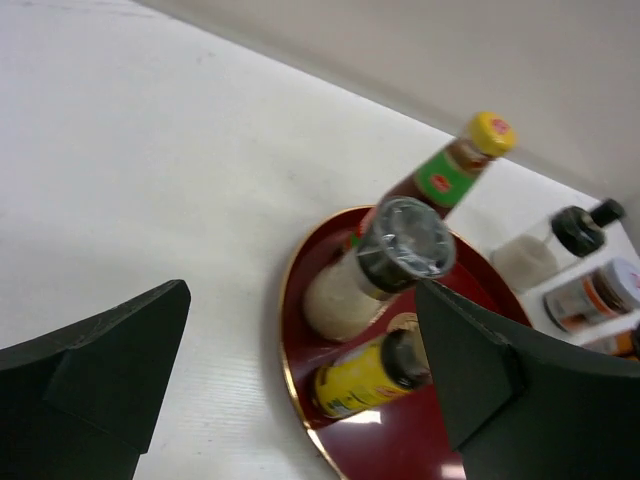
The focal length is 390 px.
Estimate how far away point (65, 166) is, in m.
0.324
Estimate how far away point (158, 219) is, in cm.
33.5
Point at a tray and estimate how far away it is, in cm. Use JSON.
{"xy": [396, 440], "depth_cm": 31.5}
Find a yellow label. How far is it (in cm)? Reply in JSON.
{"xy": [352, 385], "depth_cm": 26.1}
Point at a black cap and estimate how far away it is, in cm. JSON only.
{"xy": [610, 210], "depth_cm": 40.0}
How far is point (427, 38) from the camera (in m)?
0.539
